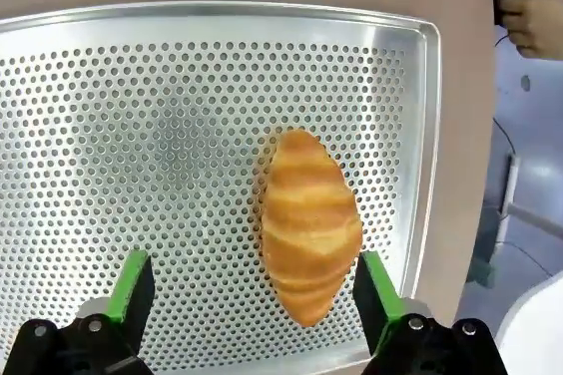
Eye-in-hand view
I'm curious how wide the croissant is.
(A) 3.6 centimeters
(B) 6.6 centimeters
(B)
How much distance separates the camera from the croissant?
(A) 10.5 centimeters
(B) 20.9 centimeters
(B)
